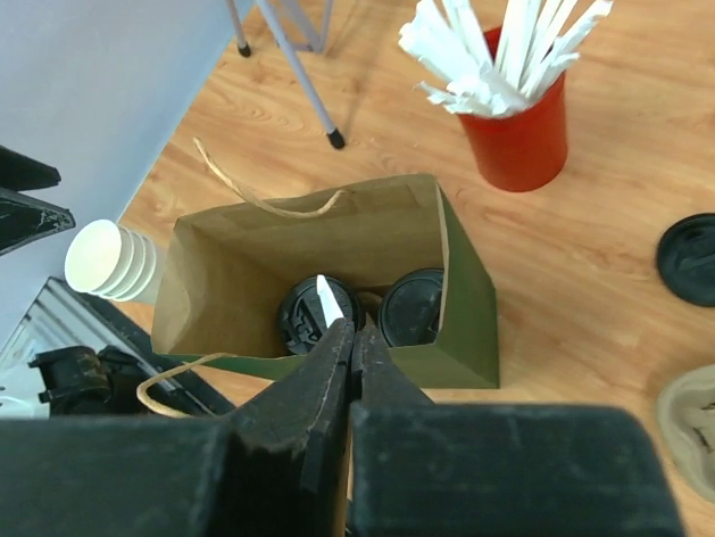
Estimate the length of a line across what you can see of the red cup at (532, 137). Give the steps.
Real size: about 9.5 cm
Edge pixels: (476, 160), (565, 125)
Size in the image = sqrt((565 - 476)^2 + (160 - 125)^2) = 96 px
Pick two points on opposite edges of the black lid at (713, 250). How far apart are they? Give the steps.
Real size: about 9.1 cm
Edge pixels: (713, 213), (713, 306)
Size in the image = 306 - 213 = 93 px
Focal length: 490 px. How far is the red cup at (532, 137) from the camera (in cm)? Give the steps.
Distance = focal length * real size / size in the image = 490 * 9.5 / 96 = 48.5 cm
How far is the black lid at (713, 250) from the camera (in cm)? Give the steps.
Distance = focal length * real size / size in the image = 490 * 9.1 / 93 = 47.9 cm
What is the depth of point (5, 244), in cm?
33.3
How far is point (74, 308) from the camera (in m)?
0.79
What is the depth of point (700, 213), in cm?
49.2
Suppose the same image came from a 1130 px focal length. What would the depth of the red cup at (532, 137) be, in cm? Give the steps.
Distance = focal length * real size / size in the image = 1130 * 9.5 / 96 = 111.8 cm
